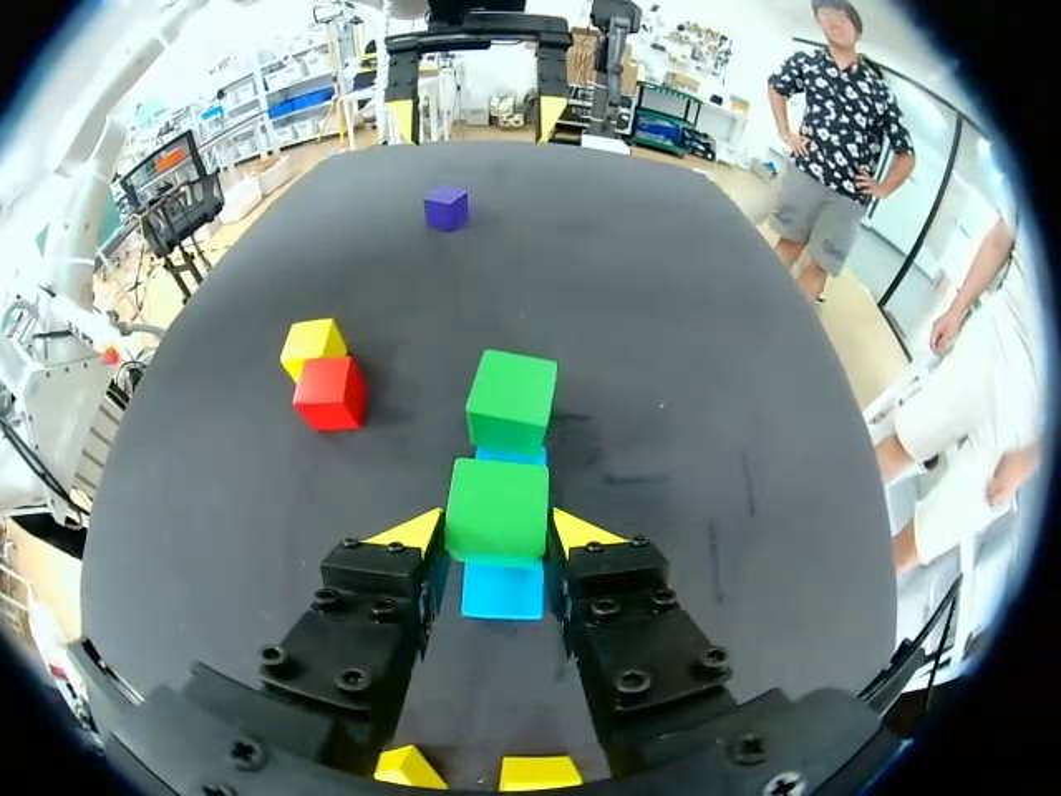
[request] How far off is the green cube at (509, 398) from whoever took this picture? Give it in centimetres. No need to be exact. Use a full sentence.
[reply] The depth of the green cube at (509, 398) is 13 centimetres.
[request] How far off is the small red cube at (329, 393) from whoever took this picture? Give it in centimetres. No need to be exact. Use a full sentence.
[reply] The depth of the small red cube at (329, 393) is 16 centimetres.
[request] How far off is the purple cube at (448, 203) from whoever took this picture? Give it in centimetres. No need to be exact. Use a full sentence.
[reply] The depth of the purple cube at (448, 203) is 27 centimetres.
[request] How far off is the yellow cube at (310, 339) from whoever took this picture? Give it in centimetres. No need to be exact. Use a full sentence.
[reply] The depth of the yellow cube at (310, 339) is 18 centimetres.
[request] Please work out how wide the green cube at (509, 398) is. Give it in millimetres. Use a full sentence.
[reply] The width of the green cube at (509, 398) is 30 millimetres.
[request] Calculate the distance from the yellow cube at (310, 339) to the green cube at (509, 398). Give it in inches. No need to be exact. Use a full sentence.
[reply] As the crow flies, the yellow cube at (310, 339) to the green cube at (509, 398) is 5 inches.
